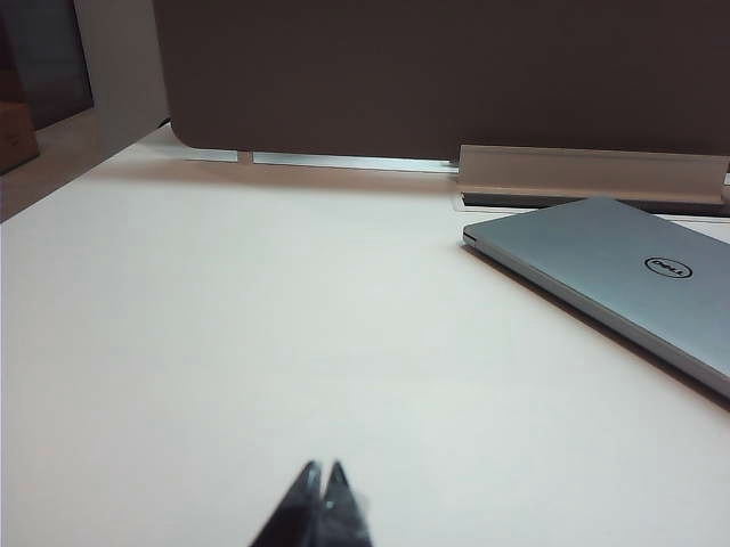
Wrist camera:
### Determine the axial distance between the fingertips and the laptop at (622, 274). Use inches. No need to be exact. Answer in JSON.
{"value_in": 14}

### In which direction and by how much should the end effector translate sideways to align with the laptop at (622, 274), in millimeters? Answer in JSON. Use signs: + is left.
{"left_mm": -231}

